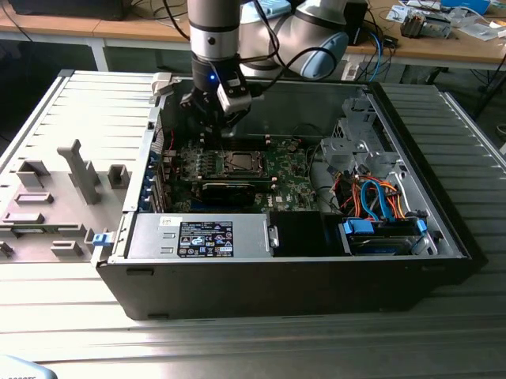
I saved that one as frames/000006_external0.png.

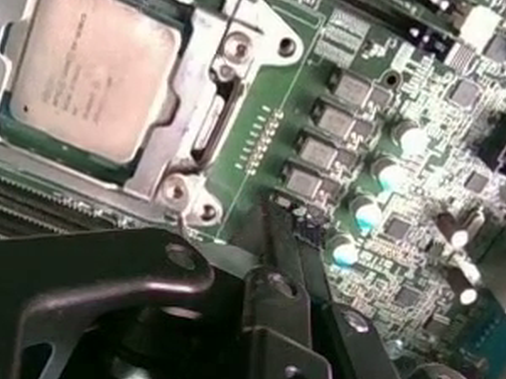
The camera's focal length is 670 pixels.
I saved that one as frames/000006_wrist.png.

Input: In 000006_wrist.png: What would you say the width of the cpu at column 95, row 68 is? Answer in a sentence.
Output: The true width of the cpu at column 95, row 68 is 39 mm.
